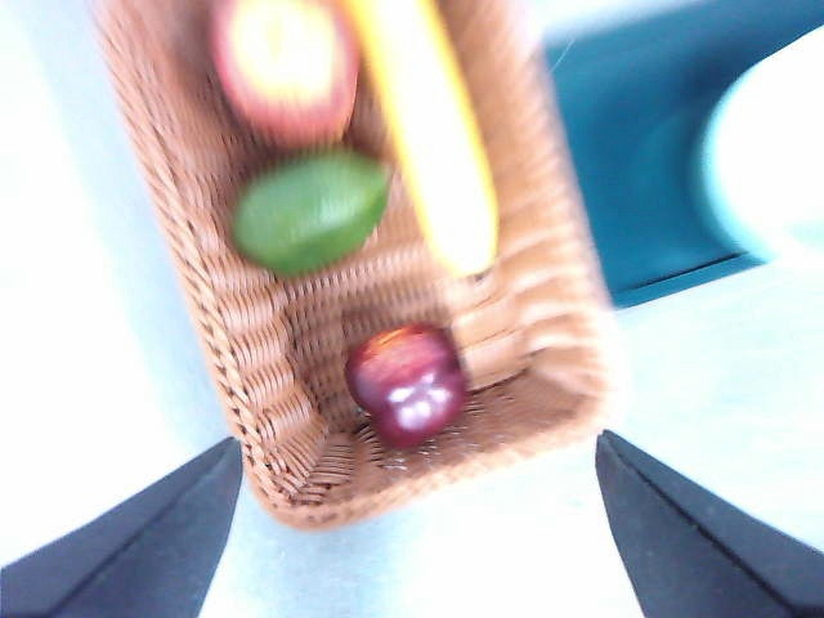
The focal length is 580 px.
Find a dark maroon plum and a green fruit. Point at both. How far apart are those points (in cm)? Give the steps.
Dark maroon plum: pixel (404, 376), depth ≈ 29.7 cm
Green fruit: pixel (310, 211), depth ≈ 29.1 cm
Difference in the image plane ≈ 9.5 cm
Depth difference = 29.7 - 29.1 = 0.6 cm
Total distance = √(difference in the image plane² + depth difference²) = √(9.5² + 0.6²) = 9.5 cm
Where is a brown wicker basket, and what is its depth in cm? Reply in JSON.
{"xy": [524, 322], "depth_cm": 33.9}
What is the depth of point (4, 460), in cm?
35.5
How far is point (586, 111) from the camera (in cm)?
34.8
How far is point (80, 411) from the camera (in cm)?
35.5
